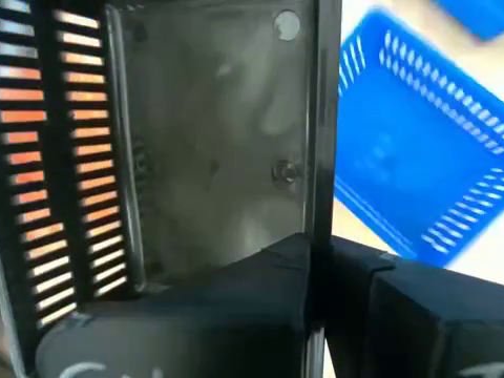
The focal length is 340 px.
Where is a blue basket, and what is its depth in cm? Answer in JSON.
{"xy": [442, 155], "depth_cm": 27.9}
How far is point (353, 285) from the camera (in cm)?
6.9
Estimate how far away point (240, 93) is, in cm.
14.7
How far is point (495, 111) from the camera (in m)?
0.227
